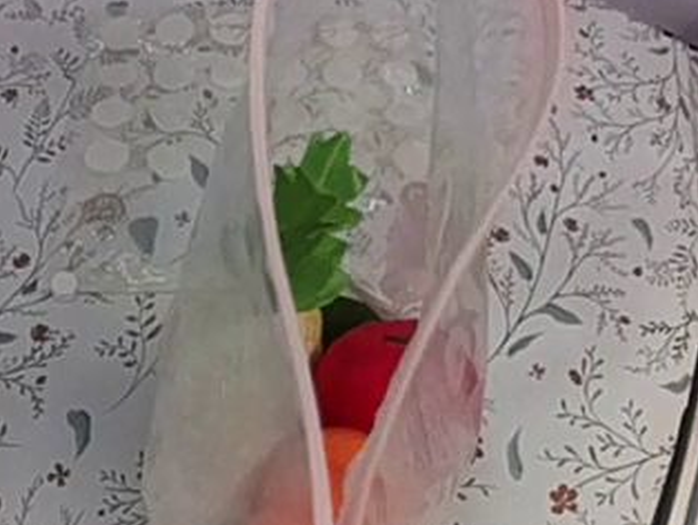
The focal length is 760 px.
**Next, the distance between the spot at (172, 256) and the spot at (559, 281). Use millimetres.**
249 millimetres.

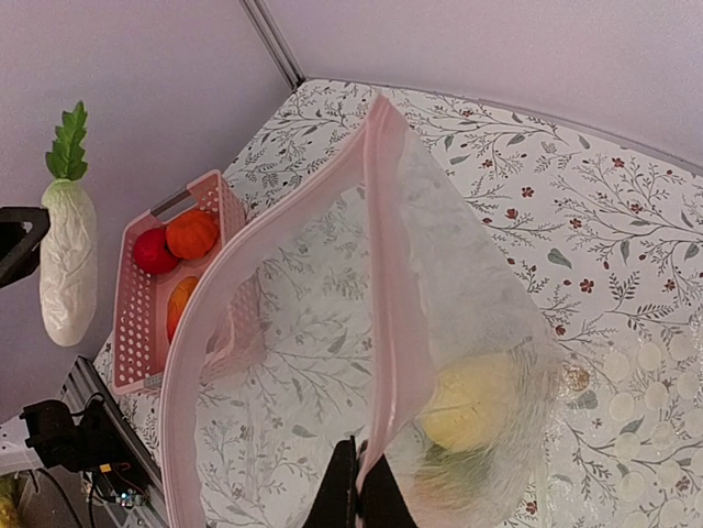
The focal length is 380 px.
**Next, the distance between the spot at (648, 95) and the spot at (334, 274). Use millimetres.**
486 millimetres.

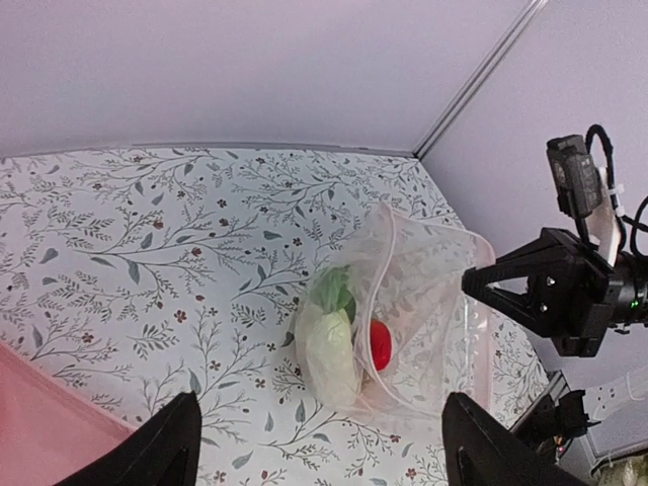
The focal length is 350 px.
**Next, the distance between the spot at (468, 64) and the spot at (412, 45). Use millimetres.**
215 millimetres.

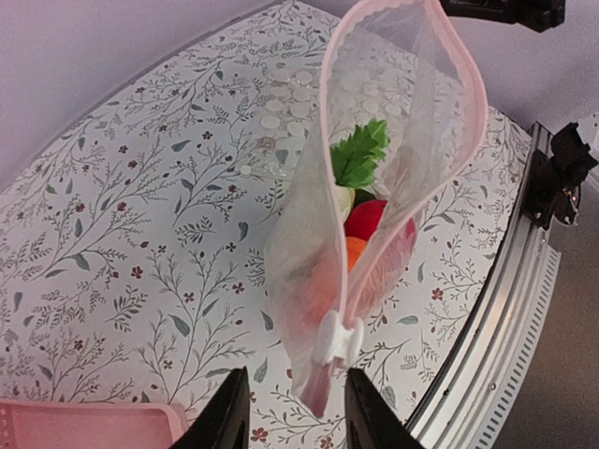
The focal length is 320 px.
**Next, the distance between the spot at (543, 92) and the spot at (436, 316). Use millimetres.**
593 millimetres.

